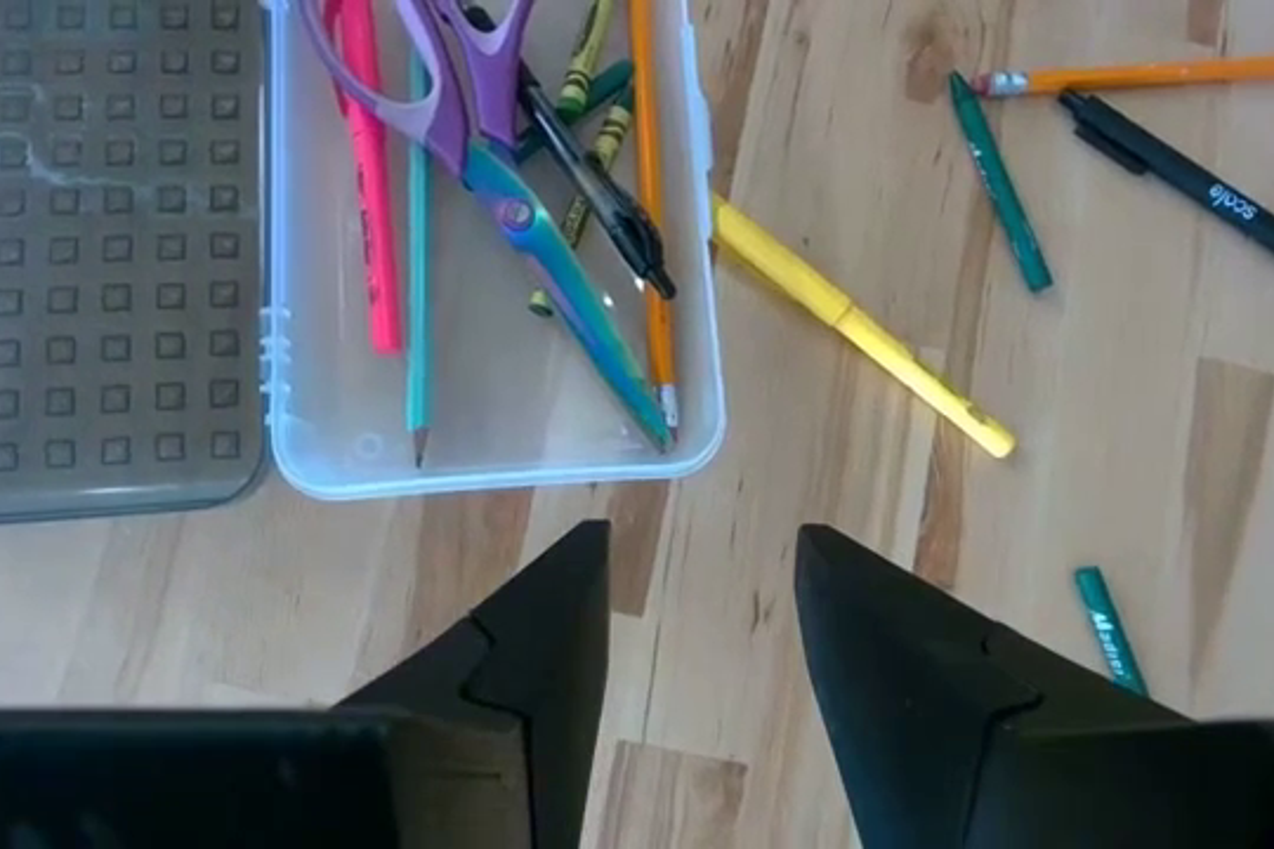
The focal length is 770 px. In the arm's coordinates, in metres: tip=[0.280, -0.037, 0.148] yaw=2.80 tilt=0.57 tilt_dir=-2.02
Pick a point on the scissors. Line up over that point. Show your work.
Scissors: at (430, 119)
Spot straight below the gripper: (648, 583)
Offset right in the image ≈ -0.072 m
Offset up in the image ≈ 0.146 m
Image right, in the arm's axes = (cos(yaw), sin(yaw)) = (cos(2.80), sin(2.80)) = (-0.942, 0.335)
Image up, in the arm's axes = (-sin(yaw), cos(yaw)) = (-0.335, -0.942)
Move = offset right × image right + offset up × image up = -0.072 × (-0.942, 0.335) + 0.146 × (-0.335, -0.942) = (0.019, -0.162) m
New position = tip + move = (0.280, -0.037) + (0.019, -0.162) = (0.299, -0.199) m
Distance to move = √(0.019² + (-0.162)²) = 0.163 m
Lined up to begin with (within 0.02 m)? 0.163 ≥ 0.02, so no
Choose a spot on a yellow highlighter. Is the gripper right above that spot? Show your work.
Yellow highlighter: at (744, 237)
Spot straight below the gripper: (648, 583)
Offset right in the image ≈ 0.031 m
Offset up in the image ≈ 0.115 m
Image right, in the arm's axes = (cos(yaw), sin(yaw)) = (cos(2.80), sin(2.80)) = (-0.942, 0.335)
Image up, in the arm's axes = (-sin(yaw), cos(yaw)) = (-0.335, -0.942)
Move = offset right × image right + offset up × image up = 0.031 × (-0.942, 0.335) + 0.115 × (-0.335, -0.942) = (-0.068, -0.098) m
New position = tip + move = (0.280, -0.037) + (-0.068, -0.098) = (0.212, -0.135) m
Distance to move = √((-0.068)² + (-0.098)²) = 0.119 m
Lined up (within 0.02 m)? 0.119 ≥ 0.02, so no
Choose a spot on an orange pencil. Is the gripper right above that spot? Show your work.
Orange pencil: at (1006, 83)
Spot straight below the gripper: (648, 583)
Offset right in the image ≈ 0.133 m
Offset up in the image ≈ 0.182 m
Image right, in the arm's axes = (cos(yaw), sin(yaw)) = (cos(2.80), sin(2.80)) = (-0.942, 0.335)
Image up, in the arm's axes = (-sin(yaw), cos(yaw)) = (-0.335, -0.942)
Move = offset right × image right + offset up × image up = 0.133 × (-0.942, 0.335) + 0.182 × (-0.335, -0.942) = (-0.186, -0.127) m
New position = tip + move = (0.280, -0.037) + (-0.186, -0.127) = (0.094, -0.164) m
Distance to move = √((-0.186)² + (-0.127)²) = 0.225 m
Lined up (within 0.02 m)? 0.225 ≥ 0.02, so no
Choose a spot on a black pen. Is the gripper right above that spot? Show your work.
Black pen: at (1126, 142)
Spot straight below the gripper: (648, 583)
Offset right in the image ≈ 0.177 m
Offset up in the image ≈ 0.158 m
Image right, in the arm's axes = (cos(yaw), sin(yaw)) = (cos(2.80), sin(2.80)) = (-0.942, 0.335)
Image up, in the arm's axes = (-sin(yaw), cos(yaw)) = (-0.335, -0.942)
Move = offset right × image right + offset up × image up = 0.177 × (-0.942, 0.335) + 0.158 × (-0.335, -0.942) = (-0.220, -0.090) m
New position = tip + move = (0.280, -0.037) + (-0.220, -0.090) = (0.060, -0.127) m
Distance to move = √((-0.220)² + (-0.090)²) = 0.238 m
Lined up (within 0.02 m)? 0.238 ≥ 0.02, so no
